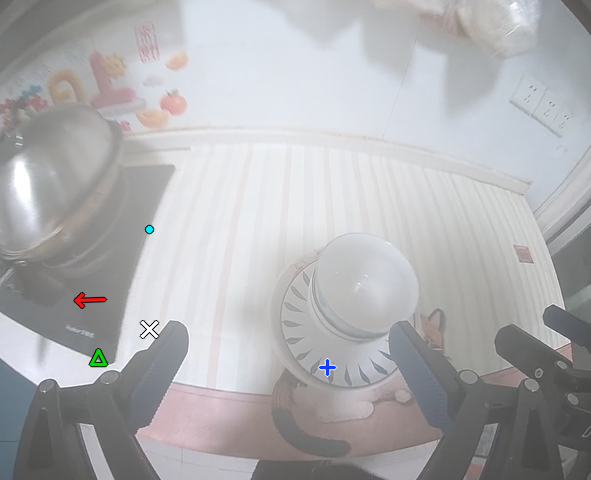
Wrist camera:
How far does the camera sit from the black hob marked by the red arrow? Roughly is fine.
305 mm.
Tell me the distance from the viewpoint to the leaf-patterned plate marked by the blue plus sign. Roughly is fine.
281 mm.
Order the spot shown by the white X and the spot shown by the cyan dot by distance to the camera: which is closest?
The spot shown by the white X.
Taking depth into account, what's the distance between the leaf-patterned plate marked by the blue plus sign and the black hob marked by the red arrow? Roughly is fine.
411 mm.
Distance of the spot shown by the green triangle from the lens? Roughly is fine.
267 mm.
